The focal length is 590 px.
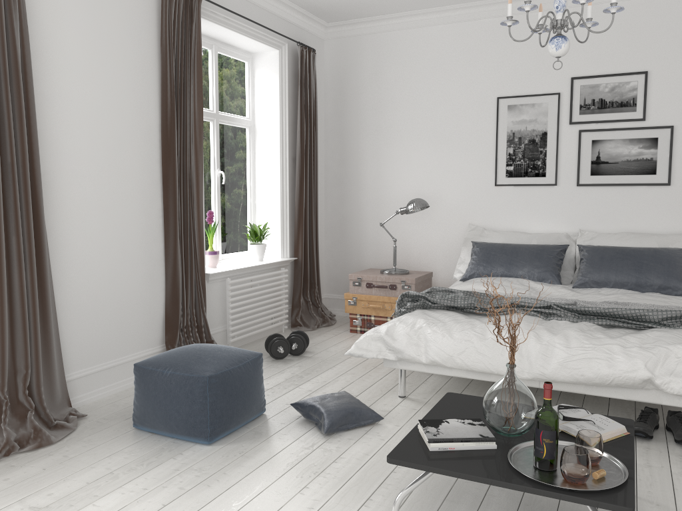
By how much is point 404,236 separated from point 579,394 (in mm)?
2581

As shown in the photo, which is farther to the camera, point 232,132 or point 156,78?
point 232,132

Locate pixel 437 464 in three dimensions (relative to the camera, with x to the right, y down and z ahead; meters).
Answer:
(0.34, 0.74, 2.08)

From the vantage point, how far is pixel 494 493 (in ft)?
8.25

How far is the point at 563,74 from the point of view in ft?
16.9

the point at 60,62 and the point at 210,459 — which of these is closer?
the point at 210,459

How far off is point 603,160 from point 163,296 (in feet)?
12.4

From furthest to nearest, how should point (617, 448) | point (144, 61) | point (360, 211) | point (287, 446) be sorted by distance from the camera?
1. point (360, 211)
2. point (144, 61)
3. point (287, 446)
4. point (617, 448)

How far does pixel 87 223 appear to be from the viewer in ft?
11.7

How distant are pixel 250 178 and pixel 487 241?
2.29 m

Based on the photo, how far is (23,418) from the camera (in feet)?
9.93

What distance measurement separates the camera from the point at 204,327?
4422 mm

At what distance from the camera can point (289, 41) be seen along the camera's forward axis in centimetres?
554

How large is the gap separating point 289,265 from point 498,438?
3.63 metres

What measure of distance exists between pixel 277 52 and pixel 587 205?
311 centimetres

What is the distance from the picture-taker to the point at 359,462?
2.81 meters

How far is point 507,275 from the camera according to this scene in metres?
4.85

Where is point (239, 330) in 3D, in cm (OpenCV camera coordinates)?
(-86, 64, 501)

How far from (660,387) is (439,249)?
303 cm

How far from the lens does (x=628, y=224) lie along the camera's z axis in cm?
505

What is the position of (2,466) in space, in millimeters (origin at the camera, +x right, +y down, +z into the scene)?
(-1582, 988, 2759)

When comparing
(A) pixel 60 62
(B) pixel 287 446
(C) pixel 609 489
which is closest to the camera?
(C) pixel 609 489

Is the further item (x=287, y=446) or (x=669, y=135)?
(x=669, y=135)
